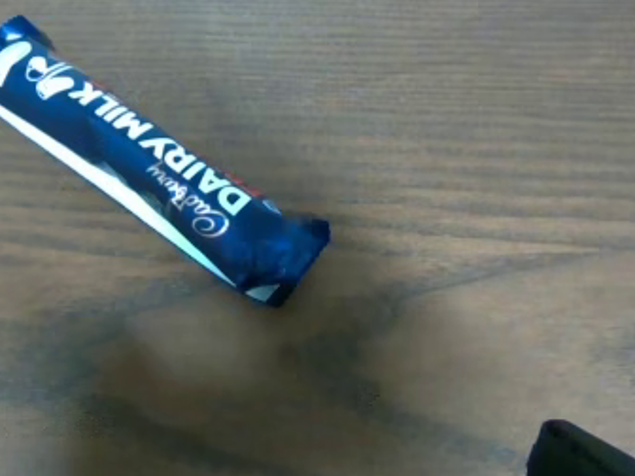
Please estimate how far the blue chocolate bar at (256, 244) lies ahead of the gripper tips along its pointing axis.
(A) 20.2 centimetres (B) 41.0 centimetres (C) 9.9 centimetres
(C)
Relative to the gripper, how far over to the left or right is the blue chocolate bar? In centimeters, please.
0.5 centimetres right
